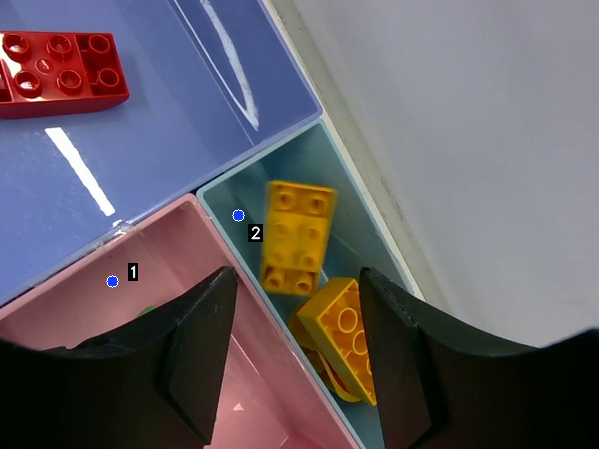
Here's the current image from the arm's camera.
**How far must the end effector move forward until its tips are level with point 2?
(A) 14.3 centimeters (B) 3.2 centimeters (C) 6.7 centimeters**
C

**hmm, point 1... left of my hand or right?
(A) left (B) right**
A

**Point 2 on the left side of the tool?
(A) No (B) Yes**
B

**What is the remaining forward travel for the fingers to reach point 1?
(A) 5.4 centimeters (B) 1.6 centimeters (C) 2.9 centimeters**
B

